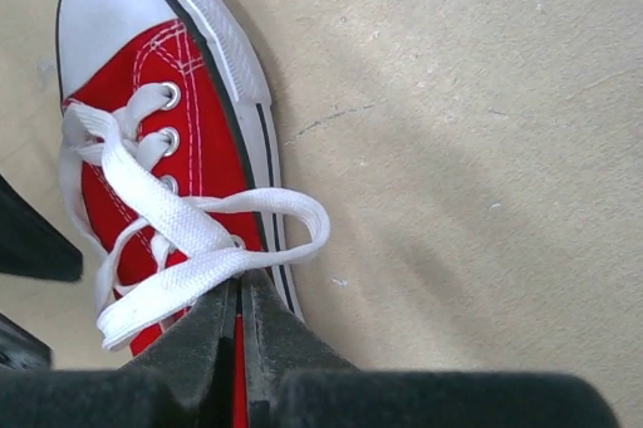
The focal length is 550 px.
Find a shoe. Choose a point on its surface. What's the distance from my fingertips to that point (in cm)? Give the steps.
Where the fingertips would meet: at (239, 273), depth ≈ 15.0 cm
Shoe: at (177, 202), depth ≈ 14.0 cm
Ahead = object depth − fingertip depth = 14.0 − 15.0 = -1.0 cm
Right of the fingertips ≈ -1.6 cm
Down from the fingertips ≈ -1.9 cm
Total distance = √(ahead² + right² + down²) = √((-1.0)² + (-1.6)² + (-1.9)²) = 2.7 cm
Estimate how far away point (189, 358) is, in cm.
8.3
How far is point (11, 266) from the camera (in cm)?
22.0
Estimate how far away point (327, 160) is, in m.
0.200
